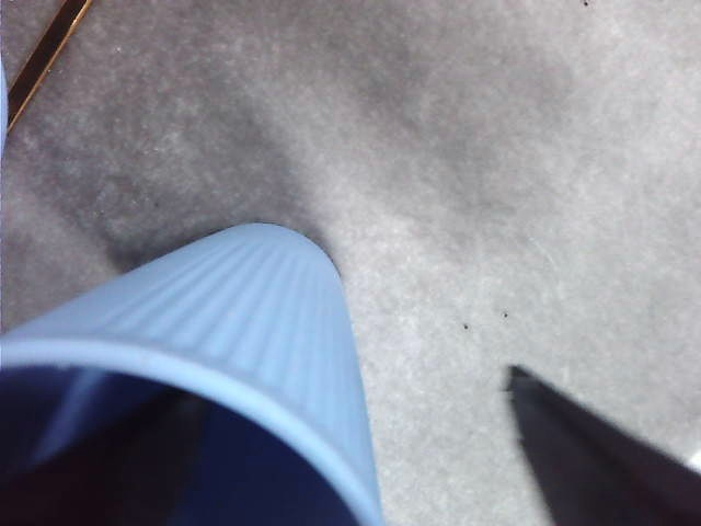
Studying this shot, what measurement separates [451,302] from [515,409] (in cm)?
5.7

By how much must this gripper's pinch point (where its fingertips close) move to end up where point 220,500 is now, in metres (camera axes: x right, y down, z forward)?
(-0.036, 0.030, 0.003)

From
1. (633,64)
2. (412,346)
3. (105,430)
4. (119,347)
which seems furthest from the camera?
(412,346)

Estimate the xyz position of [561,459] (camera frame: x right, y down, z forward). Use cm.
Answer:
(3.9, 3.8, 9.6)

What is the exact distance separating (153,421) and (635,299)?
152 millimetres

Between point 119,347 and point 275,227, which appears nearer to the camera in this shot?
point 119,347

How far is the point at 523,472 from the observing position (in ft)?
0.631

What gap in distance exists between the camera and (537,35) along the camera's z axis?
14.3cm

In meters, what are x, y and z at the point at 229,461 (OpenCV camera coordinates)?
(-0.035, 0.054, 0.136)

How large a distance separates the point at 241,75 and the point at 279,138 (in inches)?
0.83

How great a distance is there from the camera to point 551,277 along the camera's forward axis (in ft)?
0.547

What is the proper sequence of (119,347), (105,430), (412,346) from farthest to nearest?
(412,346)
(105,430)
(119,347)

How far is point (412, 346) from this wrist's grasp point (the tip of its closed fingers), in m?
0.057

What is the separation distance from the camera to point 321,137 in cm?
15.4

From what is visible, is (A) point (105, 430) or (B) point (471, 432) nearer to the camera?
(A) point (105, 430)

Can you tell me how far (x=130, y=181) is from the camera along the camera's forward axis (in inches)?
6.33

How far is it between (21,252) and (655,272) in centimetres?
21.3

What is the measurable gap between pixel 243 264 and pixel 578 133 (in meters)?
0.108

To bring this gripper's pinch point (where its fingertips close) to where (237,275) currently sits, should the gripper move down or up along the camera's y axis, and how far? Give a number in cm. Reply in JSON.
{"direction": "up", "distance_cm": 2.7}

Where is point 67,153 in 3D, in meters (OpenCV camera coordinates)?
(-0.092, -0.035, 0.159)

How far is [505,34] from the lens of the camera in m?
0.143

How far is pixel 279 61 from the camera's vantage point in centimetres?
14.8

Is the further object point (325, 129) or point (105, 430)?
point (325, 129)

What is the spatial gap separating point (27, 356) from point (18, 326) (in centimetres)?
14.1

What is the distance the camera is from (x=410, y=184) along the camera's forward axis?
0.158 metres

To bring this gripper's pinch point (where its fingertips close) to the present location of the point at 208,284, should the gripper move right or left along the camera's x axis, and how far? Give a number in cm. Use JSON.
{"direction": "left", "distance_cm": 3.0}

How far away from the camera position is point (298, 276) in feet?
0.415
